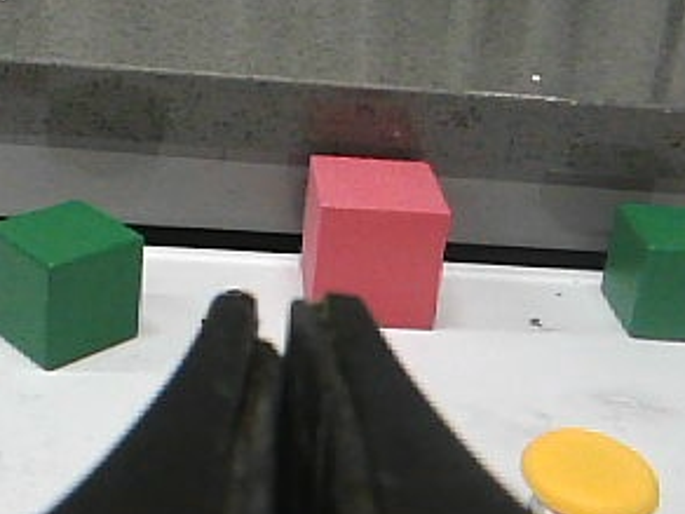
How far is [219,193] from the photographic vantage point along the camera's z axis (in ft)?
1.929

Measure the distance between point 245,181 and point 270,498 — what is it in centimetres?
50.0

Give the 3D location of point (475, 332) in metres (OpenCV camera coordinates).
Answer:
(0.062, 0.034, 0.550)

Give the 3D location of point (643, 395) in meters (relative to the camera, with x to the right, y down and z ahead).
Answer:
(0.130, 0.059, 0.517)

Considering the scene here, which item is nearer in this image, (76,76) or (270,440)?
(270,440)

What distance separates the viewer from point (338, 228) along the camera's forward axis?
1.690ft

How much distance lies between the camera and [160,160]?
576 millimetres

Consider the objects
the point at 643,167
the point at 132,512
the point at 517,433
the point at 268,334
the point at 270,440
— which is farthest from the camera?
the point at 643,167

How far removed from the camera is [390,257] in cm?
52.4

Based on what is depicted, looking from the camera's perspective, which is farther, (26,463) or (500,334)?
(500,334)

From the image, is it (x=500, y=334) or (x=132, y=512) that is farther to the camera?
(x=500, y=334)

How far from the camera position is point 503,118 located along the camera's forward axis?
0.575 meters

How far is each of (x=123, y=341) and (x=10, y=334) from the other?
0.047m

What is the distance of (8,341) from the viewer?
1.622 ft

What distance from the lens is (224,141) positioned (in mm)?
570

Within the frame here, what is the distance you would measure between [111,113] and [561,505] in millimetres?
318

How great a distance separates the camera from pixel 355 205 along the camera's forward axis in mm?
513

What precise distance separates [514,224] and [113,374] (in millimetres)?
233

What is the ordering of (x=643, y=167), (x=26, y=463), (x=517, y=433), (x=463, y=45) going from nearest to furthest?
(x=26, y=463)
(x=517, y=433)
(x=643, y=167)
(x=463, y=45)

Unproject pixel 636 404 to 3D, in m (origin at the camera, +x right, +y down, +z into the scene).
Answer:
(0.126, 0.062, 0.511)

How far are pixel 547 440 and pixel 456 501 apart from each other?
26.7 cm

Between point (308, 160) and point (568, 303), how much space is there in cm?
14.8

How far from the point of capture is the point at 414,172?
55.7cm
